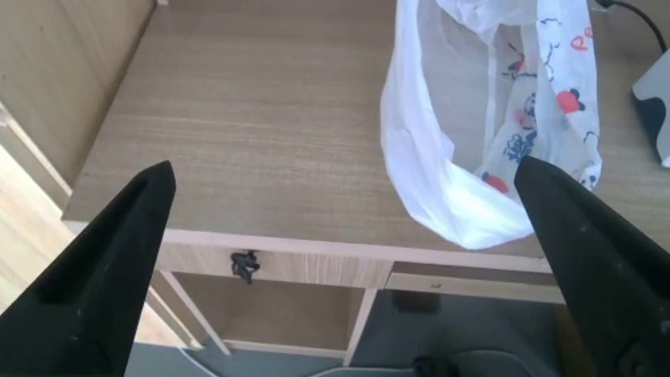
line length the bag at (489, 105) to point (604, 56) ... 179 mm
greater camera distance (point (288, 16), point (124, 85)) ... point (288, 16)
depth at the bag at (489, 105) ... 479 mm
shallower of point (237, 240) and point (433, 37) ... point (237, 240)
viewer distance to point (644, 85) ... 483 mm
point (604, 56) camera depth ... 545 mm
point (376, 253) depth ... 395 mm
